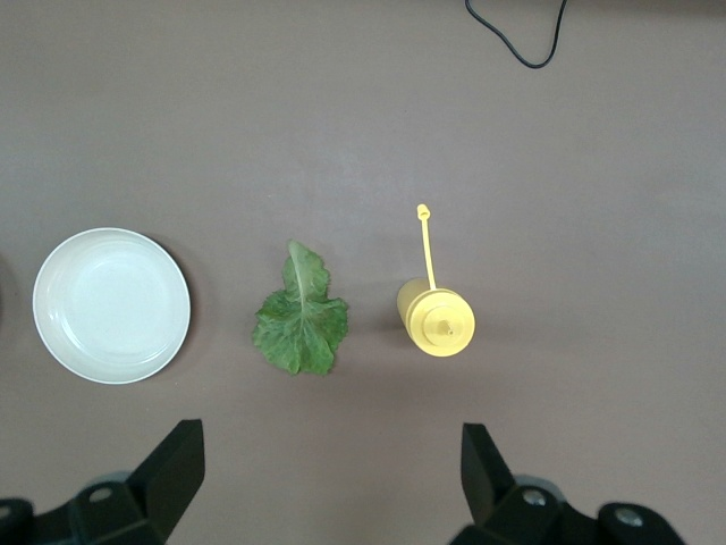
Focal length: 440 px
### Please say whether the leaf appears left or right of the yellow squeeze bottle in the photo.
left

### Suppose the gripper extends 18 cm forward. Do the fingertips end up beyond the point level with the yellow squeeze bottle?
no

